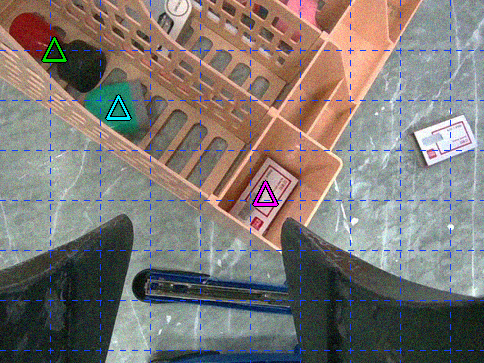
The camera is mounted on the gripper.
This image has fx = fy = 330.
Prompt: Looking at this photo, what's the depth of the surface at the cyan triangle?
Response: That's 11.3 in.

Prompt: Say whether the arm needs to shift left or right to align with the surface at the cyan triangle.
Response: Left, that's it.

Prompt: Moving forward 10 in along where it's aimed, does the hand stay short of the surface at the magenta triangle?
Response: no

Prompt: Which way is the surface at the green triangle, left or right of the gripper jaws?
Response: Left, I think.

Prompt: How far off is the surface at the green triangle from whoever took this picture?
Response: Around 11.0 in.

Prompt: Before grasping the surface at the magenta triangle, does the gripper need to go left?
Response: no

